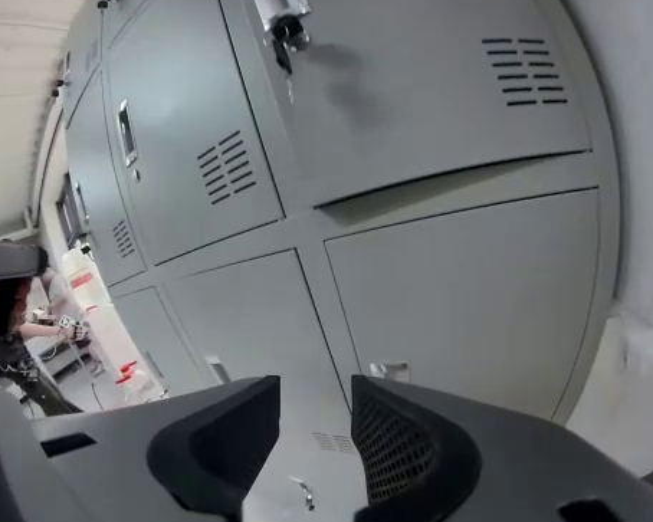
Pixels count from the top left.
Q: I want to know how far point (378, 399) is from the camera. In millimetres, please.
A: 76 millimetres
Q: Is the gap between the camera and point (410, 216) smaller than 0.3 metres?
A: yes
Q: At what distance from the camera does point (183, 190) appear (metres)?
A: 0.237 metres
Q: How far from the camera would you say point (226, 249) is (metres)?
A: 0.244 metres
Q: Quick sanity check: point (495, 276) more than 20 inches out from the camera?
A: no
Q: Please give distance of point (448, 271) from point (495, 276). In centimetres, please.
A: 4.5 centimetres
